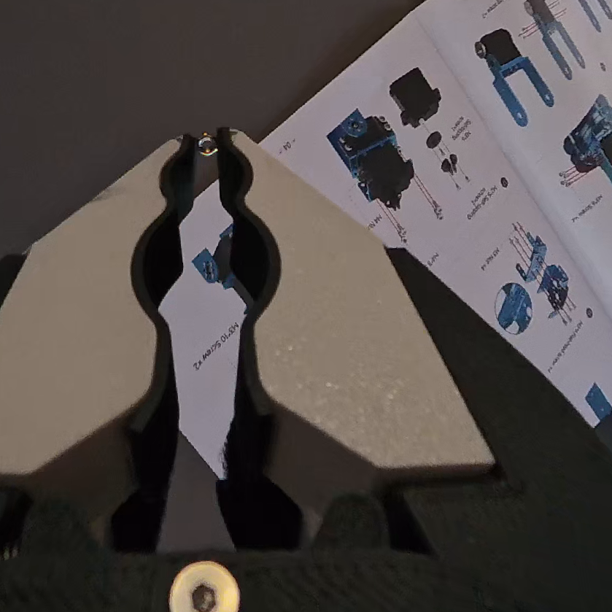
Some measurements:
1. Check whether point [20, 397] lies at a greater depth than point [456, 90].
no
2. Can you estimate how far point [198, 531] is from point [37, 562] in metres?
0.171 m
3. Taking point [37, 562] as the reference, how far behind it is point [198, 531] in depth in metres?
0.162 m
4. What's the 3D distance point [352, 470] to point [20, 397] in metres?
0.040 m
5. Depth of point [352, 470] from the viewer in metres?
0.071 m
